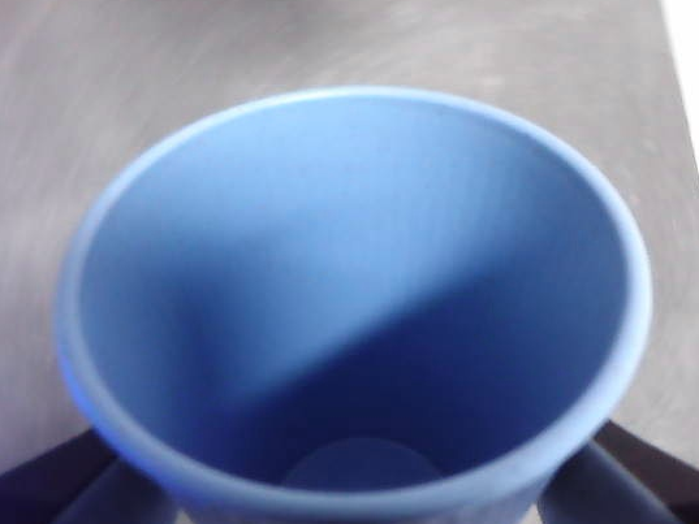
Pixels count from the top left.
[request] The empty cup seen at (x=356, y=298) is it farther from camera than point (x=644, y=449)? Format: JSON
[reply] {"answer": true}
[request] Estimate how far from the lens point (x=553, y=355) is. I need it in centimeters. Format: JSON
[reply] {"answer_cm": 9.5}
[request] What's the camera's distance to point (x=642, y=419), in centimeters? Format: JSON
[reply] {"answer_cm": 48.4}
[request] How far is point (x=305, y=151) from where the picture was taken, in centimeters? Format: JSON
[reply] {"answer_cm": 10.6}
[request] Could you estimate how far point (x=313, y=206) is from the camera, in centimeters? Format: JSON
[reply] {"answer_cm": 11.3}
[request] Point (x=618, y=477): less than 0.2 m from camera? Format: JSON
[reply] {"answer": true}
